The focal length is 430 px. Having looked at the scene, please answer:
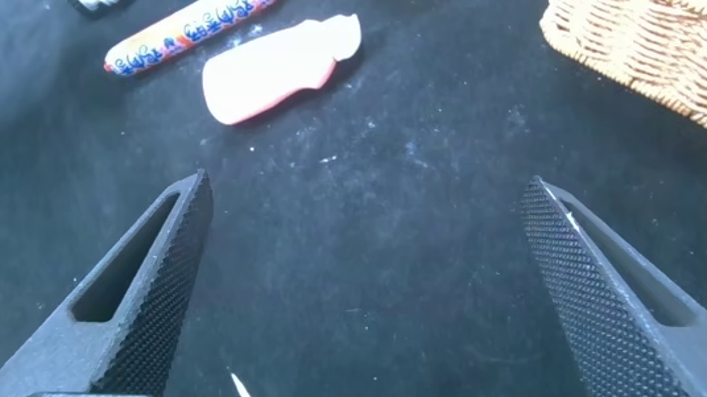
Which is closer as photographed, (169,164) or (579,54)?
(579,54)

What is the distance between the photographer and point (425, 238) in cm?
24.1

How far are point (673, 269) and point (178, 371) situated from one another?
269 millimetres

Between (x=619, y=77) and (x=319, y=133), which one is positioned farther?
(x=319, y=133)

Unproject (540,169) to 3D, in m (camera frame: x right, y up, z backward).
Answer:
(0.101, 0.016, -0.236)

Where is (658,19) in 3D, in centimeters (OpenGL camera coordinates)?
(13.4, 7.9, -19.5)

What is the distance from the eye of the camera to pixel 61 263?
0.321 m

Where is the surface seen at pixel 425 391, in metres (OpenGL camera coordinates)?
(0.035, -0.095, -0.211)

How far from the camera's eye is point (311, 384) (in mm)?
228

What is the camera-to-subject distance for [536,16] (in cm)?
27.4

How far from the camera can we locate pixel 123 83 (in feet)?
1.253

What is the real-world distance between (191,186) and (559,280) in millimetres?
103

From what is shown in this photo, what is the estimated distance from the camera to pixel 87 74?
1.333ft

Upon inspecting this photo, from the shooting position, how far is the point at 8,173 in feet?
1.269

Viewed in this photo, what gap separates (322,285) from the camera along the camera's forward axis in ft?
0.816

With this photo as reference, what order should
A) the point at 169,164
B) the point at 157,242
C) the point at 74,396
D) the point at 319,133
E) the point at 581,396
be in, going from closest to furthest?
1. the point at 74,396
2. the point at 157,242
3. the point at 581,396
4. the point at 319,133
5. the point at 169,164

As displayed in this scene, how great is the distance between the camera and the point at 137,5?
1.395 ft

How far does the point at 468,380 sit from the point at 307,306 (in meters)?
0.095

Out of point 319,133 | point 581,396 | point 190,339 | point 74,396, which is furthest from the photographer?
point 319,133

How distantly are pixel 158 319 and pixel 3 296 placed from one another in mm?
340

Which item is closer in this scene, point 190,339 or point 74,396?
point 74,396

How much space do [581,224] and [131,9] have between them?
0.467 m

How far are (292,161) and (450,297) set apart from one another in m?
0.137
